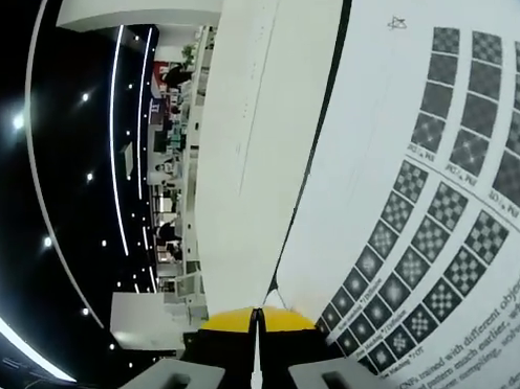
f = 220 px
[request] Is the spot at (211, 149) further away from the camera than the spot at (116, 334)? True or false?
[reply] false
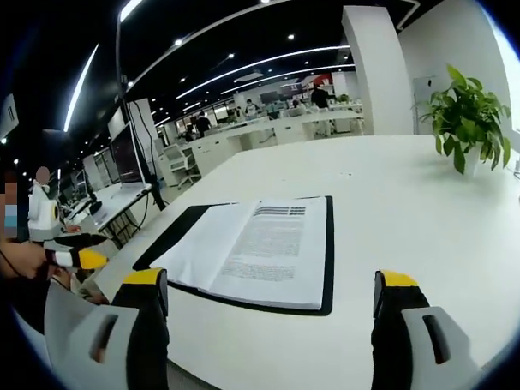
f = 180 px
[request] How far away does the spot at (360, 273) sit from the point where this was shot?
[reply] Seen from the camera, the spot at (360, 273) lies at a depth of 9.2in.
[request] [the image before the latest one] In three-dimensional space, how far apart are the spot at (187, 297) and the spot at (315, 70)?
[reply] Measured point to point, the spot at (187, 297) and the spot at (315, 70) are 134.2in apart.
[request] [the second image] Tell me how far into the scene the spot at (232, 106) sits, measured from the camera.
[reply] Relative to the camera, the spot at (232, 106) sits at a depth of 219.7in.
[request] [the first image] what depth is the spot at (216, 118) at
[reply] The distance from the camera to the spot at (216, 118) is 16.3in.
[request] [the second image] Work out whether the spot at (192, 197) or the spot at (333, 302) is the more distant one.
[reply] Measured from the camera, the farther of the spot at (192, 197) and the spot at (333, 302) is the spot at (192, 197).
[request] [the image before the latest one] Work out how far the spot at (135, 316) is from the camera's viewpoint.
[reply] The spot at (135, 316) sits 130.5in from the camera.
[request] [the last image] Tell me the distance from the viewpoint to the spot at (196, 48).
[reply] The z-distance from the camera to the spot at (196, 48) is 108.8in.
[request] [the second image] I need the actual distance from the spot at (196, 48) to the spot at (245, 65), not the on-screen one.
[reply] distance from the spot at (196, 48) to the spot at (245, 65) is roughly 71.5in
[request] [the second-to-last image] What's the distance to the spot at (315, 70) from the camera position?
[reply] The image puts the spot at (315, 70) at a depth of 4.0in.
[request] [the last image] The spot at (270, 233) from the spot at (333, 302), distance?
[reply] The 3D distance between the spot at (270, 233) and the spot at (333, 302) comes to 7.9in.
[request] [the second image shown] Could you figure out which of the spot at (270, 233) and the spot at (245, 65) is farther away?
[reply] Out of the spot at (270, 233) and the spot at (245, 65), the one further from the camera is the spot at (245, 65).
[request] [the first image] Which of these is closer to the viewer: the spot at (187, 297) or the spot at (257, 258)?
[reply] Of the spot at (187, 297) and the spot at (257, 258), the shallower in depth is the spot at (257, 258).
